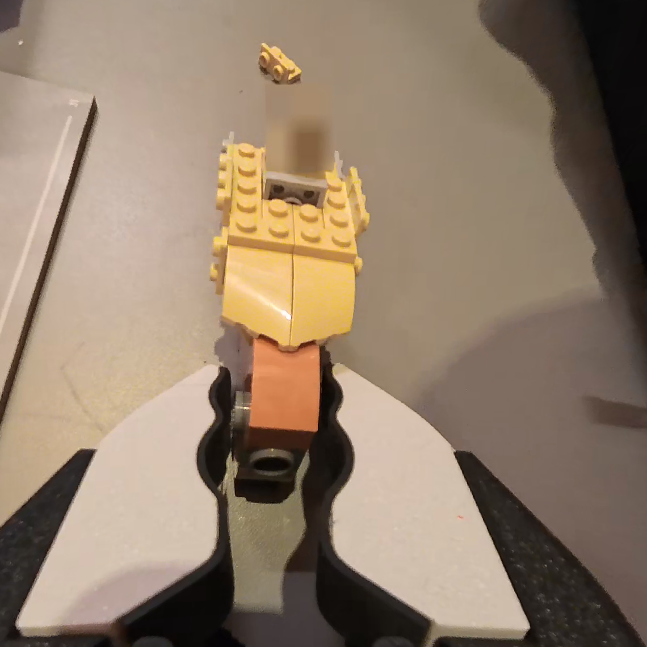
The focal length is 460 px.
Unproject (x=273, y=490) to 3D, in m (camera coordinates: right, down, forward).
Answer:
(-0.016, 0.053, 0.136)

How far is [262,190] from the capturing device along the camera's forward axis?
5.02 inches

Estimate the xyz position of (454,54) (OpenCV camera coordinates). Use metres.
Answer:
(0.059, -0.123, 0.253)

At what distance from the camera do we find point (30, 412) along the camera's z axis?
0.126 metres

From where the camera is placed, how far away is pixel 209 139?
0.190 meters

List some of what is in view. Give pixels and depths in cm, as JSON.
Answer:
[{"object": "grey worktop", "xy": [471, 335], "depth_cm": 18.4}, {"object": "half-built lego model", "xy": [288, 241], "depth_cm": 11.7}]

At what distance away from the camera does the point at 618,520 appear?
0.166 meters

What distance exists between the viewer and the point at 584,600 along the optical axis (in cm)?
6.3

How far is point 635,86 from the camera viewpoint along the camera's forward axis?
249 mm

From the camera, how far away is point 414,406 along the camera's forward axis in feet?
0.537

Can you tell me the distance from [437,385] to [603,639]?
0.373 ft

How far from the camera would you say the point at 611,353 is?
200 mm

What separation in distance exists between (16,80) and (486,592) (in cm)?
21.3

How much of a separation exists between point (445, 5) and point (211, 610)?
29.2 centimetres

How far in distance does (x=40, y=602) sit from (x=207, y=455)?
4.1 centimetres
